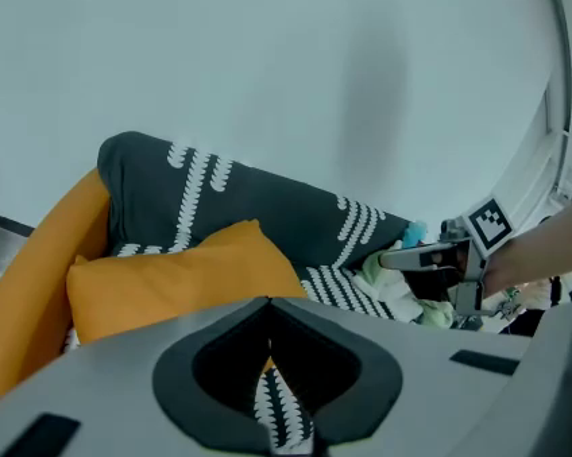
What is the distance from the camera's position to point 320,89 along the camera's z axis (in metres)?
0.499

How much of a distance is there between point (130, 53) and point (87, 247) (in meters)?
0.473

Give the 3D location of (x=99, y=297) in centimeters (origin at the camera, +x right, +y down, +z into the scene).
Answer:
(-30.7, 12.7, 25.9)

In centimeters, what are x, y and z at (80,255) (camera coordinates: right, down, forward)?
(-40.6, 6.9, 29.5)

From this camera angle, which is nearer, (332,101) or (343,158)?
(332,101)

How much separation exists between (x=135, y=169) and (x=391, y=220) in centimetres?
102.6

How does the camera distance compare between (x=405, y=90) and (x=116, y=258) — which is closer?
(x=116, y=258)

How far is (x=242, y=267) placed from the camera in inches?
17.45

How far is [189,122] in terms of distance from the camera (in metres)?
0.459

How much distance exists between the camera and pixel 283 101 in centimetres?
49.7

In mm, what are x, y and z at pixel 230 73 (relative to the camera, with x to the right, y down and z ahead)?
(-136, -388, 409)

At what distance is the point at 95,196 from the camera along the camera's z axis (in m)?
0.362

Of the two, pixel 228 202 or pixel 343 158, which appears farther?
pixel 343 158

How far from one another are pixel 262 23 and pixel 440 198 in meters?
1.161

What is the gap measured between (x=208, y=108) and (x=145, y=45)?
0.761ft

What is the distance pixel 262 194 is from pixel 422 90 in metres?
0.705

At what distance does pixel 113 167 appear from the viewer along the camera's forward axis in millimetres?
401

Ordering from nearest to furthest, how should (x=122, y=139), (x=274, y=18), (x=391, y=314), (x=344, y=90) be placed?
(x=274, y=18)
(x=122, y=139)
(x=344, y=90)
(x=391, y=314)

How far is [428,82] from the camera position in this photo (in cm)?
56.2

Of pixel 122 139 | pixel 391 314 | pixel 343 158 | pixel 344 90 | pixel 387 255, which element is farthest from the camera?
pixel 391 314

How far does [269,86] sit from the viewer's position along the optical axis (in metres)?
0.460

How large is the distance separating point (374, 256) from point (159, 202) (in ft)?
2.876

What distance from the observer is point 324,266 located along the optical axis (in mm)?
876
